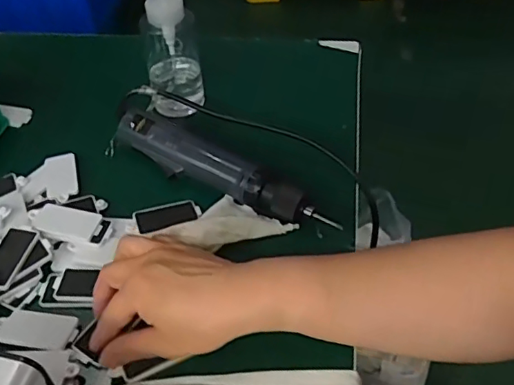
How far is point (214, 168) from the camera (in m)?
0.511
